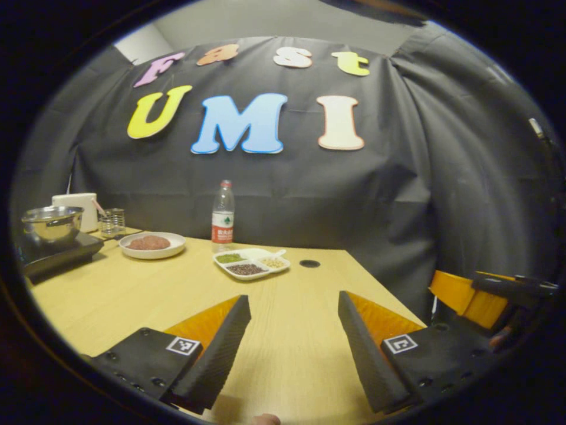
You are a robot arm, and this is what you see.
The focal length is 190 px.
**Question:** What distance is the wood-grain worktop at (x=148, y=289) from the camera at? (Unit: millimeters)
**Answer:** It's 248 millimeters away.

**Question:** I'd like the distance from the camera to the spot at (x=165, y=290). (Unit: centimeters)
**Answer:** It's roughly 26.2 centimeters from the lens.

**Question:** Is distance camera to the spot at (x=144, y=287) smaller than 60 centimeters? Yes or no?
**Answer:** Yes.

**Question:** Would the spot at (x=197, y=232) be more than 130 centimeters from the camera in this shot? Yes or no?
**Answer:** No.

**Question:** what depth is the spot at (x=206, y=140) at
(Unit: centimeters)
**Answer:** It's roughly 60.0 centimeters from the lens.

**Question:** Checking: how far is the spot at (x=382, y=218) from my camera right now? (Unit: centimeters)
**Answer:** That's 60.7 centimeters.

